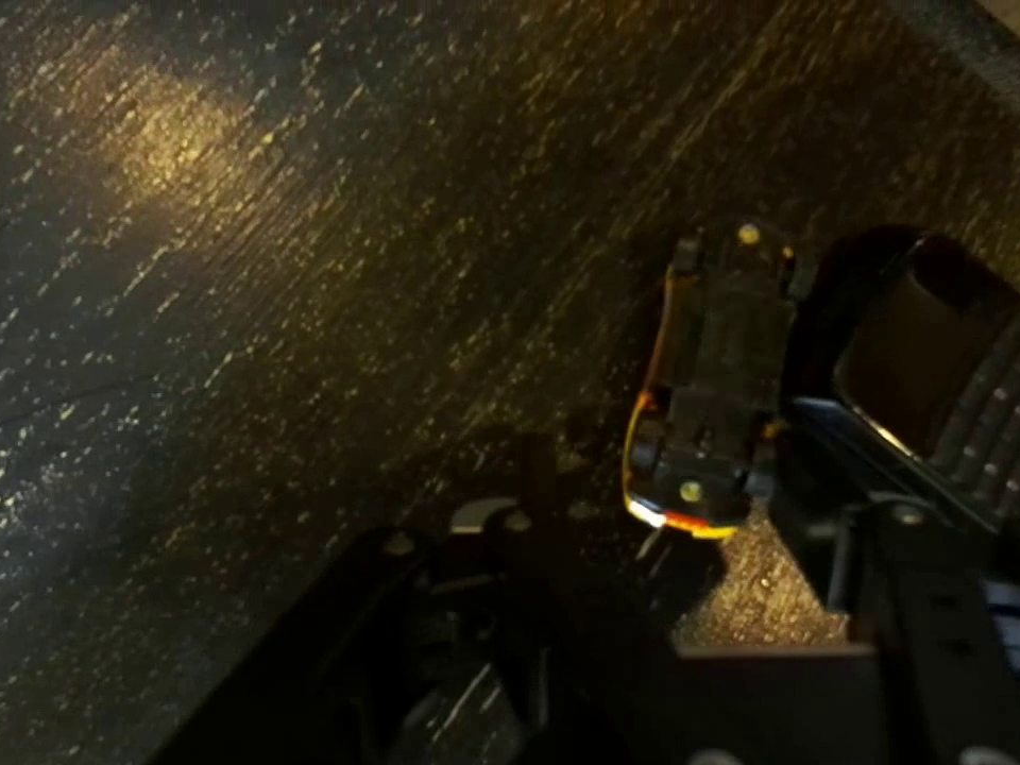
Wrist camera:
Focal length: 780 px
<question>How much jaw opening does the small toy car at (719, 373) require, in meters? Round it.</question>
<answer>I'd estimate 0.03 meters.</answer>
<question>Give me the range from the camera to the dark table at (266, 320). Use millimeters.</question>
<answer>The depth is 169 millimeters.</answer>
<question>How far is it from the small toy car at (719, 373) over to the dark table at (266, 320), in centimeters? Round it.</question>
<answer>My estimate is 10 centimeters.</answer>
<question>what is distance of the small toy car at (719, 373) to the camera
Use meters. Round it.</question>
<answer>That's 0.17 meters.</answer>
